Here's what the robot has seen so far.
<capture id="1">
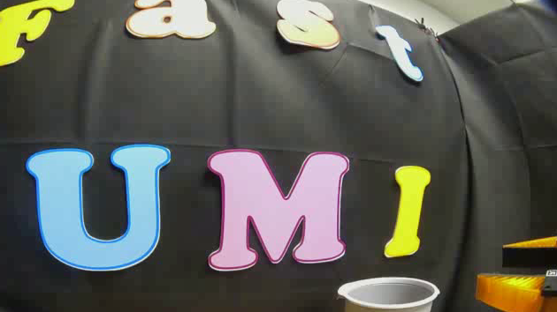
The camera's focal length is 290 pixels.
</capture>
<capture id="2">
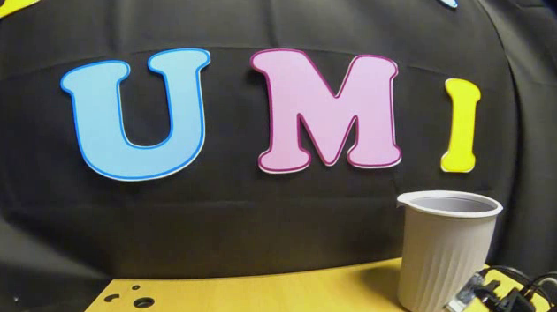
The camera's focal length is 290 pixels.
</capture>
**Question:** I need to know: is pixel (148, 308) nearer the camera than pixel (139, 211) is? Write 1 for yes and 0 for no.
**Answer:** 1

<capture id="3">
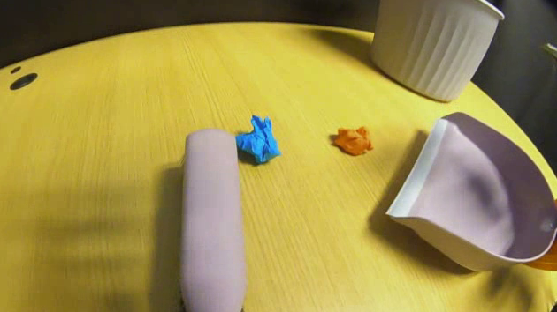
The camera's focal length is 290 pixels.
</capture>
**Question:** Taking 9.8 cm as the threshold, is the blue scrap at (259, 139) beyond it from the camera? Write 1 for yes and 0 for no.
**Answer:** 1

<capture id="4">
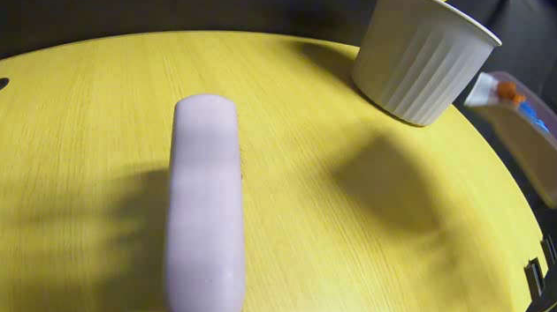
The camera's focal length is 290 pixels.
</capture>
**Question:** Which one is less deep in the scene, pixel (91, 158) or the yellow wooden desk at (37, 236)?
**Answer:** The yellow wooden desk at (37, 236)

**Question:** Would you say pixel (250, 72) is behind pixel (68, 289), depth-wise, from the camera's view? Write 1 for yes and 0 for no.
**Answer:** 1

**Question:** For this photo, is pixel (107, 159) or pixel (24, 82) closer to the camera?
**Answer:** Pixel (107, 159)

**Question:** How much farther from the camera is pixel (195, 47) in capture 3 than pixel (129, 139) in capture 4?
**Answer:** 15 cm

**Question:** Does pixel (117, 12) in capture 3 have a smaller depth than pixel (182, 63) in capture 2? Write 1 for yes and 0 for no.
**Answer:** 1

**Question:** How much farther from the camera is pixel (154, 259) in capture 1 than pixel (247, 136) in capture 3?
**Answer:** 30 cm

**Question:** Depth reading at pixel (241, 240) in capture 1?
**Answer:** 62 cm

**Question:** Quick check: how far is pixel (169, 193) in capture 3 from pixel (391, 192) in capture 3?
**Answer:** 20 cm

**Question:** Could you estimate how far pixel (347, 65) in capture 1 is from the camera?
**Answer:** 86 cm

